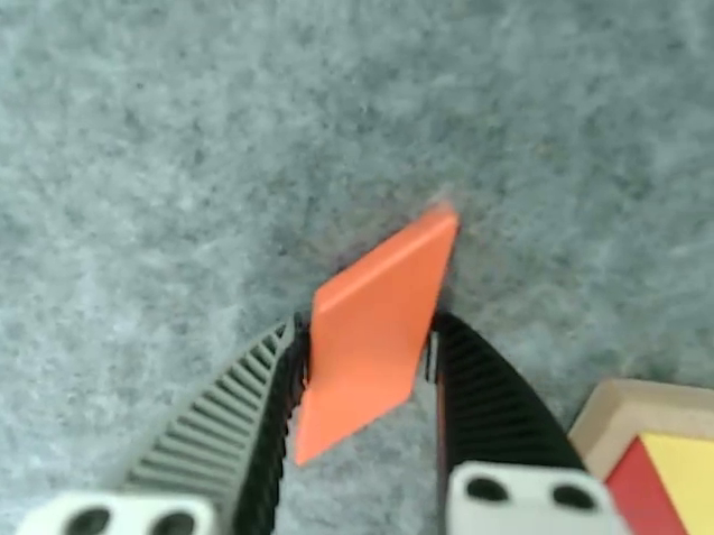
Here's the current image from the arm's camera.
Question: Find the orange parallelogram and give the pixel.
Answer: [379, 294]

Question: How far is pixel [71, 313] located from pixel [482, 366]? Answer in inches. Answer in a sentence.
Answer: The segment joining pixel [71, 313] and pixel [482, 366] has a length of 4 inches.

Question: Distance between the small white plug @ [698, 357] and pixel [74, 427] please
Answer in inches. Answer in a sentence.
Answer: The camera can't see the small white plug from here.

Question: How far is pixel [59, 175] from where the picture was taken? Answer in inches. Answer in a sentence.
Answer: Pixel [59, 175] has a depth from the camera of 4 inches.

